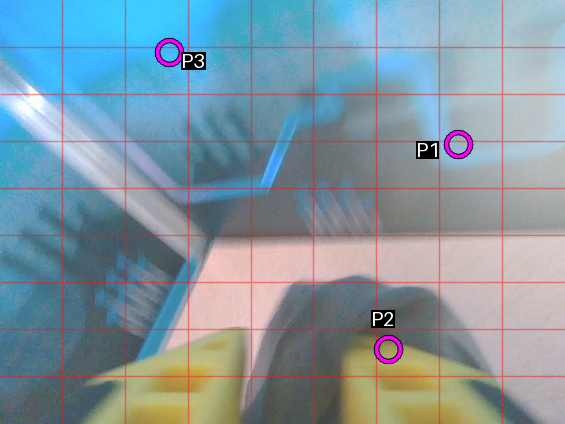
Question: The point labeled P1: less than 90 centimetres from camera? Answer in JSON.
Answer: {"value": true}

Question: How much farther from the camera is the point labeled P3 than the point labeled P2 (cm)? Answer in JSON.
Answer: {"value_cm": 33.3}

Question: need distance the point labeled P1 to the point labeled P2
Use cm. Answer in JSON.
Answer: {"value_cm": 37.6}

